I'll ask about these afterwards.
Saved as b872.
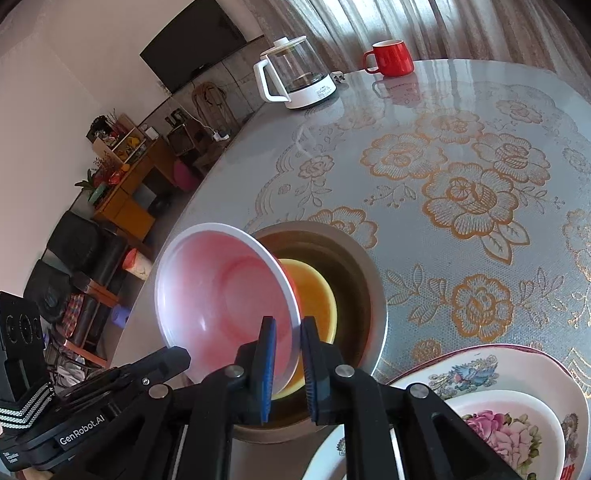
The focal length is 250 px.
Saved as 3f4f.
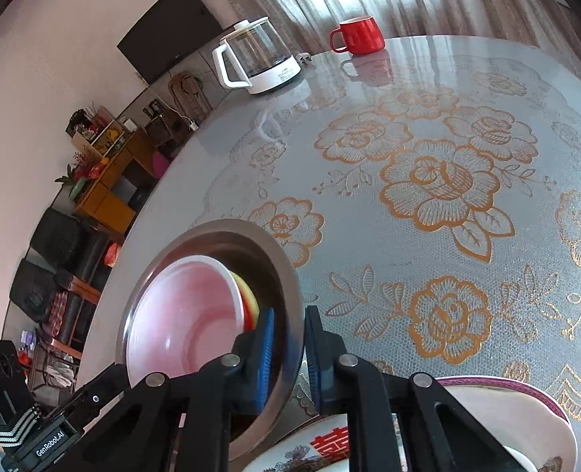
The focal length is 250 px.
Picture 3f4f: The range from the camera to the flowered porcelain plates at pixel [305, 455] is 8 cm.
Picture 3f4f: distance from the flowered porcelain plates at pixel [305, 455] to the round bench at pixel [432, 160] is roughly 24 cm
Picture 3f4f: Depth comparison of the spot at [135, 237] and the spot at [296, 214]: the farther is the spot at [135, 237].
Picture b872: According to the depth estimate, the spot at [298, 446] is 14 cm from the camera.
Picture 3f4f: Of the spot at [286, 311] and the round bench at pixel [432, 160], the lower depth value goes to the spot at [286, 311].
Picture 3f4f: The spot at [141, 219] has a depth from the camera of 40 cm.
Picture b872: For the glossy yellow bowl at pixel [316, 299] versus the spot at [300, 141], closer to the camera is the glossy yellow bowl at pixel [316, 299].
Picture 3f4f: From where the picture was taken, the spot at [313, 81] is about 42 cm away.
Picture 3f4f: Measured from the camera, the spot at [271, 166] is 29 cm away.
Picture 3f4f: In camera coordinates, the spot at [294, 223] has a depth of 22 cm.
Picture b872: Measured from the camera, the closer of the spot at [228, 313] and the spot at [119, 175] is the spot at [228, 313].
